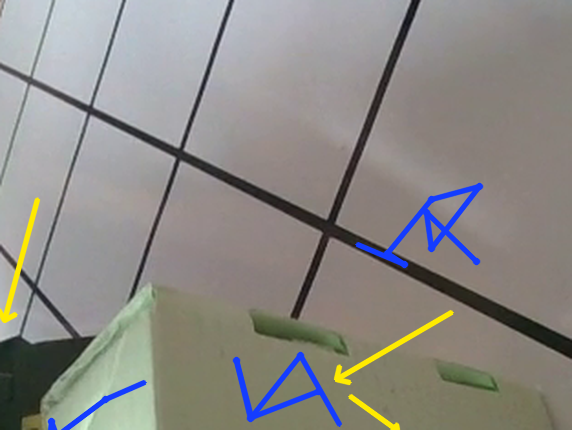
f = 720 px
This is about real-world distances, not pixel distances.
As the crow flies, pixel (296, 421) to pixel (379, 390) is 2 centimetres.
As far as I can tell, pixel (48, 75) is 43 centimetres from the camera.
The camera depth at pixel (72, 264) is 36 centimetres.
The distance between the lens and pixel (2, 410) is 15 centimetres.
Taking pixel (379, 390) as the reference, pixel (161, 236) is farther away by 18 centimetres.
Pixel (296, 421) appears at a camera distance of 11 centimetres.
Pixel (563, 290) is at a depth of 16 centimetres.
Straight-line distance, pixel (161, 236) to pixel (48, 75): 18 centimetres.
